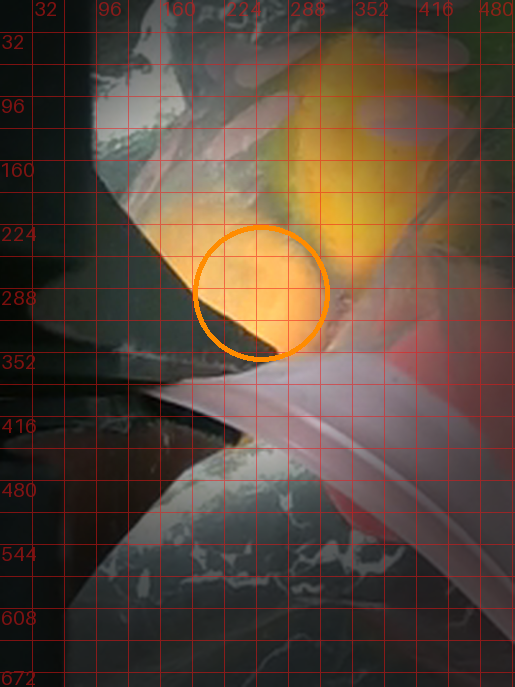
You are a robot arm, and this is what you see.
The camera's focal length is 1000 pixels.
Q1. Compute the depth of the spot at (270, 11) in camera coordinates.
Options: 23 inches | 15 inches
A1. 15 inches

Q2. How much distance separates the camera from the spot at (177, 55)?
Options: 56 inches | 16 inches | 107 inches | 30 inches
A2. 16 inches

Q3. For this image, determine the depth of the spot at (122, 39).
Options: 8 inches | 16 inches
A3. 16 inches

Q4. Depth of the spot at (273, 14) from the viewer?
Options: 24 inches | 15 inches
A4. 15 inches

